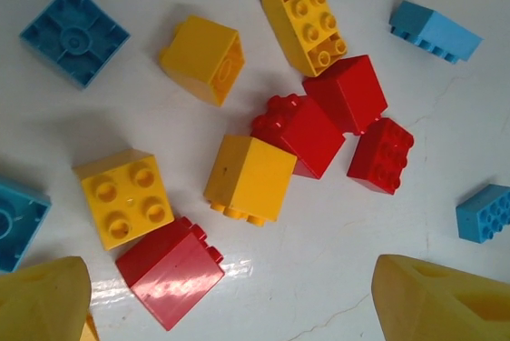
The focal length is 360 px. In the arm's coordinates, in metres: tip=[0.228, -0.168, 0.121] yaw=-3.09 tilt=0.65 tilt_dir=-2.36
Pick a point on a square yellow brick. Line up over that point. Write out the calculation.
Square yellow brick: pixel (122, 196)
Going straight down, the gripper lands at: (153, 221)
Offset right in the picture ≈ -0.011 m
Offset up in the picture ≈ 0.012 m
Picture right, in the arm's axes = (cos(yaw), sin(yaw)) = (cos(-3.09), sin(-3.09)) = (-0.999, -0.052)
Picture up, in the arm's axes = (-sin(yaw), cos(yaw)) = (0.052, -0.999)
Move = offset right × picture right + offset up × picture up = -0.011 × (-0.999, -0.052) + 0.012 × (0.052, -0.999) = (0.012, -0.011) m
Target = tip + move = (0.228, -0.168) + (0.012, -0.011) = (0.240, -0.179) m
Length of the move = √(0.012² + (-0.011)²) = 0.016 m
Lined up to begin with (within 0.02 m)? 0.016 < 0.02, so yes
